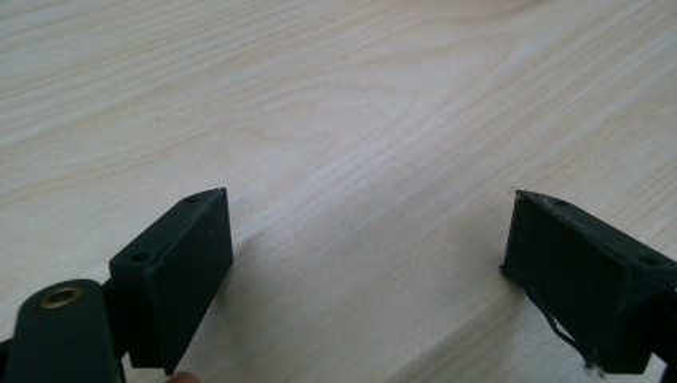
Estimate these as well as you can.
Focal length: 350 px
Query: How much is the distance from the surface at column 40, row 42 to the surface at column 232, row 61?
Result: My estimate is 8.8 centimeters.
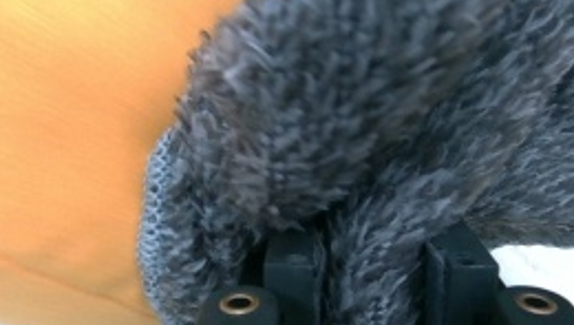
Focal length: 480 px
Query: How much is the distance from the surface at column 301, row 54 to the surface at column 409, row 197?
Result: My estimate is 3.0 centimeters.
